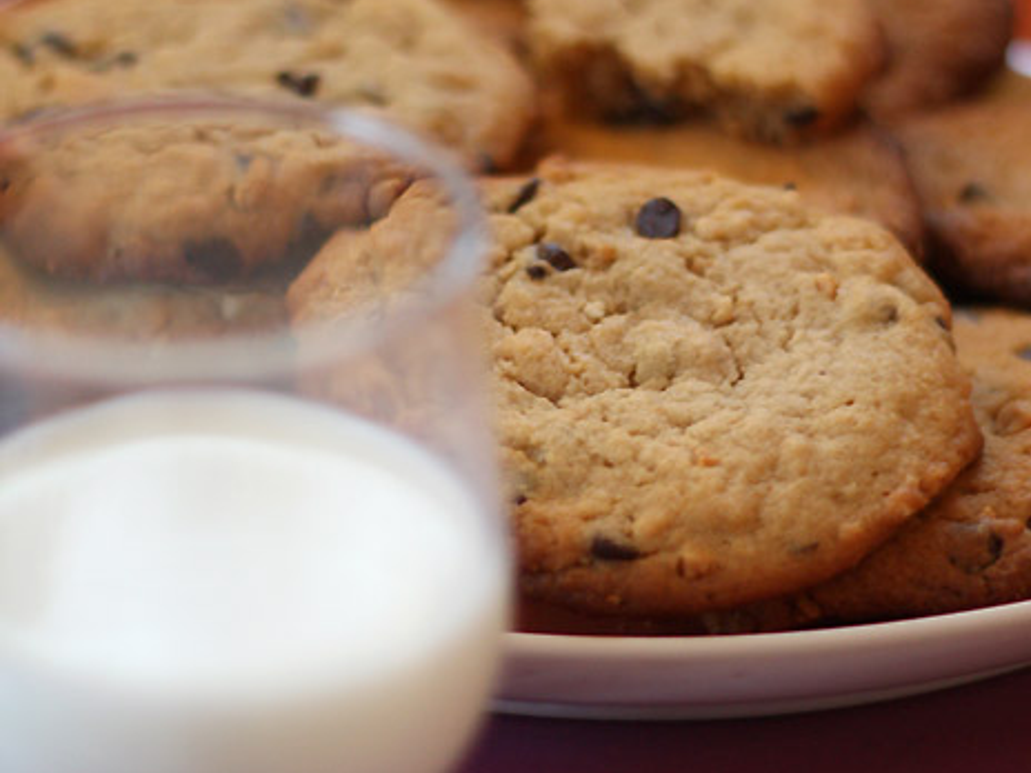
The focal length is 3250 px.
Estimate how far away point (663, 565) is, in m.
0.380
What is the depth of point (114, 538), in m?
0.329
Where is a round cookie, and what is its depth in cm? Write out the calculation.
Position in the image: (692, 385)
Opposite edges: (318, 258), (952, 472)
Span in pixels = √((952 - 318)² + (472 - 258)²) = 669 px
Physical span ≈ 8.2 cm
Distance = focal length · physical span / span in pixels = 3250 · 8.2 / 669 = 39.8 cm
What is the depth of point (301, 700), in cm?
32.7
